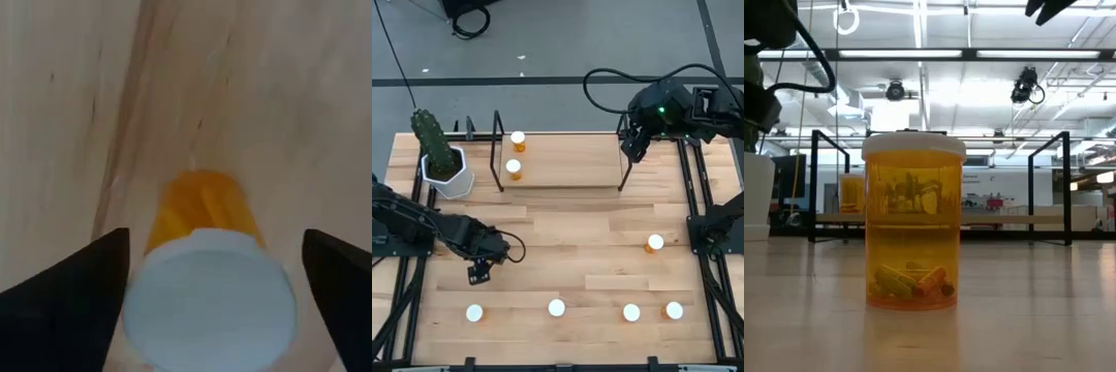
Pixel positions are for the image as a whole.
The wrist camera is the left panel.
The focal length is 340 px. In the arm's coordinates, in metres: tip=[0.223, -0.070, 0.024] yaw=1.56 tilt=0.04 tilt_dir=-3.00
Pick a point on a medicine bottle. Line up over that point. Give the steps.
Medicine bottle: at (208, 289)
Going straight down, the gripper lands at: (222, 247)
Gap right in the picture: about -0.006 m
Gap up in the picture: about 0.004 m
Picture right, in the arm's axes = (cos(yaw), sin(yaw)) = (cos(1.56), sin(1.56)) = (0.011, 1.000)
Picture up, in the arm's axes = (-sin(yaw), cos(yaw)) = (-1.000, 0.011)
Move = gap right * picture right + gap up * picture up = -0.006 * (0.011, 1.000) + 0.004 * (-1.000, 0.011) = (-0.004, -0.006) m
New position = tip + move = (0.223, -0.070) + (-0.004, -0.006) = (0.219, -0.076) m
Distance to move = sqrt((-0.004)^2 + (-0.006)^2) = 0.007 m
Lined up to begin with (within 0.02 m)? 0.007 < 0.02, so yes
